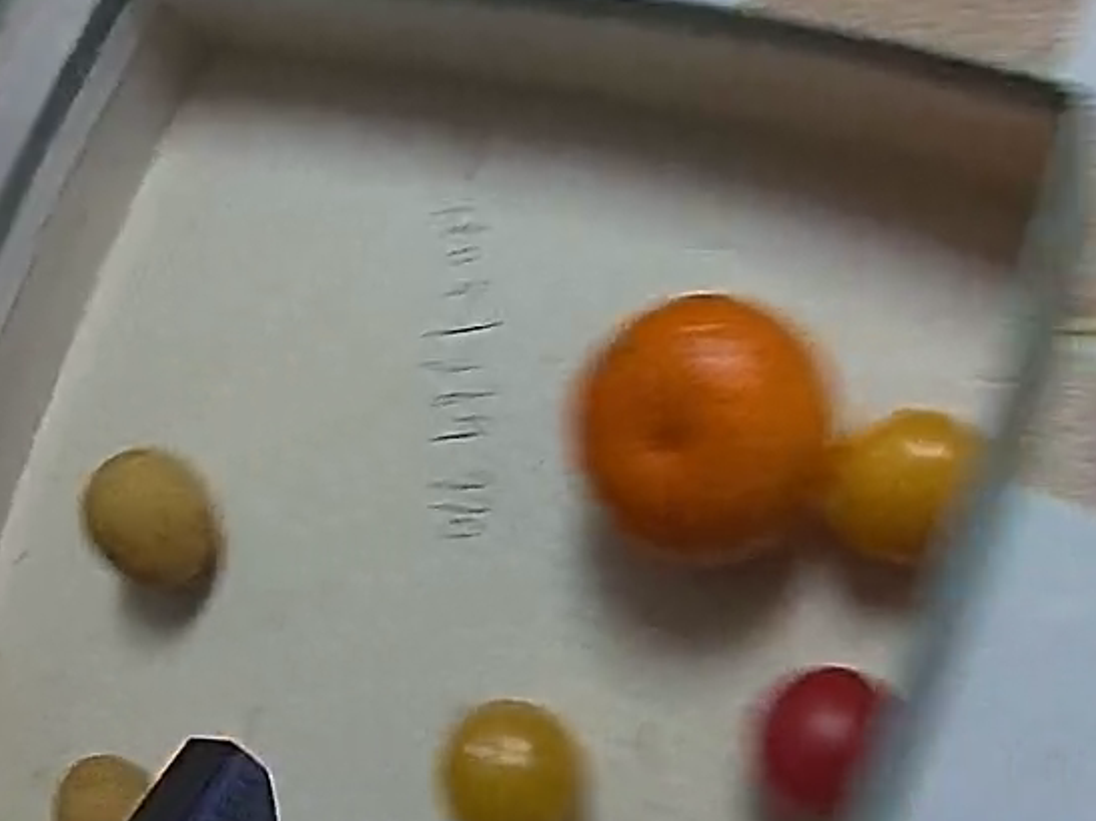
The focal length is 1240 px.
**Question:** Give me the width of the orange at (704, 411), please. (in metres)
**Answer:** Maybe 0.035 m.

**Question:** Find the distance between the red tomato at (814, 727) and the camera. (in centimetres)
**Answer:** It's roughly 16.5 cm from the lens.

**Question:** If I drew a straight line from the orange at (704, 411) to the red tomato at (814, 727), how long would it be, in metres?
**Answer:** Approximately 0.046 m.

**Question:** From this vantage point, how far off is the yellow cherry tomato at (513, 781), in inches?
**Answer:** Looks like 6.9 in.

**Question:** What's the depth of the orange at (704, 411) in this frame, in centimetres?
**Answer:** About 16.5 cm from the camera.

